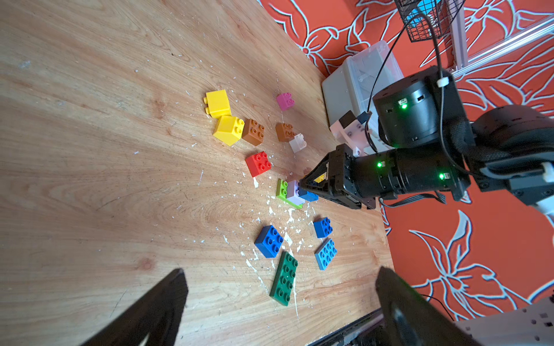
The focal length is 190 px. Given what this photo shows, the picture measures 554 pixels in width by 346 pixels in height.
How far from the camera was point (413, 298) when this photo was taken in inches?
2.78

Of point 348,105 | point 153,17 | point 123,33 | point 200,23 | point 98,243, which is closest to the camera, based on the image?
point 98,243

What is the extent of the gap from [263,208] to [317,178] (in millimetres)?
101

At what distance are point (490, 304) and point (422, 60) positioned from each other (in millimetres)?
759

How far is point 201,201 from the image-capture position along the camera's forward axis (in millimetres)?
248

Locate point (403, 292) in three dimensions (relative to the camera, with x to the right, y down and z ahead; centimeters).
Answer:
(4.7, 4.5, 7.4)

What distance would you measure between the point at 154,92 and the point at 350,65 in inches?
20.95

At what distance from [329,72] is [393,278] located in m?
0.78

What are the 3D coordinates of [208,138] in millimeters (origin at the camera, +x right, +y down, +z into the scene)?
(-104, -40, 283)

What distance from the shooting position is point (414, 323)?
0.07 m

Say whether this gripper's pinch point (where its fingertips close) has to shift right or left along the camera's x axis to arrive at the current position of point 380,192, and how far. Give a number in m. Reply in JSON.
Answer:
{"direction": "right", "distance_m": 0.135}

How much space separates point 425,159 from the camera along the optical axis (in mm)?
225

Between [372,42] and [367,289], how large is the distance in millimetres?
706

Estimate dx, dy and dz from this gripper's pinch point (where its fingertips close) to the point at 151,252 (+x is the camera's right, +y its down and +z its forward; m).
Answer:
(-0.130, 0.031, 0.101)

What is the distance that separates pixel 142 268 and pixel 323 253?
0.31m

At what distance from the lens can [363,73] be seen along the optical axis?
0.56 m

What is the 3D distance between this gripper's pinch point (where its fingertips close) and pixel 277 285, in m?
0.22

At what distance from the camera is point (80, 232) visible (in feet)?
0.54

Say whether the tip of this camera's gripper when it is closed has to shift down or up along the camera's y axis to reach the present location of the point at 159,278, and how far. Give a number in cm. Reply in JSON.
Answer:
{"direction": "down", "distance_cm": 5.4}

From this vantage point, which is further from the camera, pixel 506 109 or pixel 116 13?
pixel 116 13

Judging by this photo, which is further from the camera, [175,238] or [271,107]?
[271,107]

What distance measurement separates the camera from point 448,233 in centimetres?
64.2

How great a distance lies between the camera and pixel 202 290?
0.22 metres

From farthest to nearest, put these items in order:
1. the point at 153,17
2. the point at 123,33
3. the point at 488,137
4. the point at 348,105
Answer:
the point at 348,105, the point at 153,17, the point at 123,33, the point at 488,137

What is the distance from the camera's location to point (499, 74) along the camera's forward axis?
66.4cm

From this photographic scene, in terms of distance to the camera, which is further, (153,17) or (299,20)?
(299,20)

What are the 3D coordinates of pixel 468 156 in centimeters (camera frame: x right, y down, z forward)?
(19.5, -1.0, 19.9)
